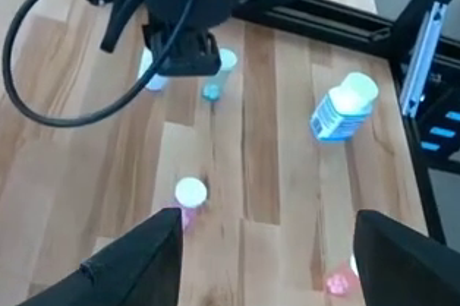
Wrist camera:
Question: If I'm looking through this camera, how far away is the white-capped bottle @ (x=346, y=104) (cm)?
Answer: 52.2cm

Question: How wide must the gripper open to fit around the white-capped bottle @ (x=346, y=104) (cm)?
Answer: 5.5cm

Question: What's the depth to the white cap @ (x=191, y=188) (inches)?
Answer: 16.0in

